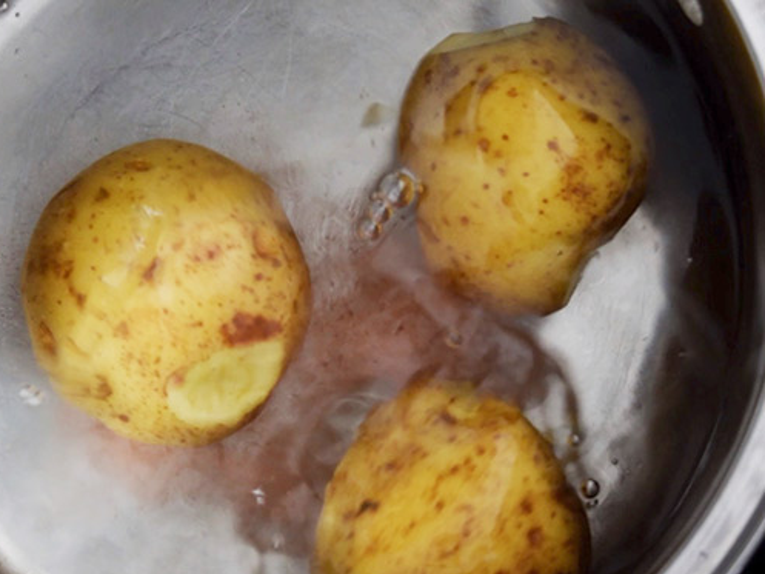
(1) Need depth of the yellow potato at 167,291 from the camera.
Solution: Roughly 33.2 centimeters
(2) Would the spot at pixel 54,485 be farther from the viewpoint than the spot at pixel 459,420? Reply YES or NO.
Solution: YES
(3) Could you estimate how far the spot at pixel 280,42 is from the camera?
Solution: Roughly 40.9 centimeters
(4) I want to know how far the spot at pixel 325,119 is from the camera.
Solution: Roughly 40.4 centimeters
(5) Say how far the spot at pixel 280,42 is from the yellow potato at 167,291.
Solution: Roughly 10.7 centimeters
(6) How far is the spot at pixel 325,119 from the spot at pixel 459,420?
Solution: Roughly 9.9 centimeters
